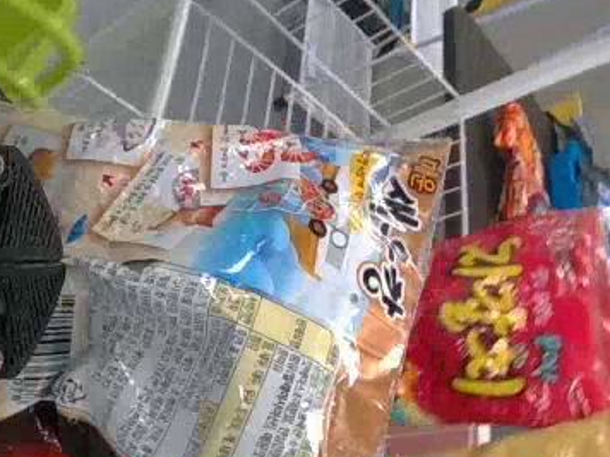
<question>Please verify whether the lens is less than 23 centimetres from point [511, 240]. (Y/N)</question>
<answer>N</answer>
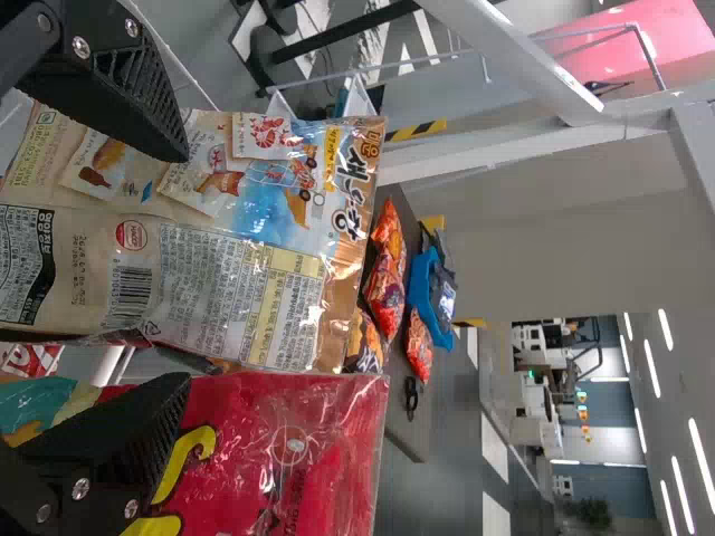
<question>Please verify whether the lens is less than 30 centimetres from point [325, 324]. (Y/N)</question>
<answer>Y</answer>
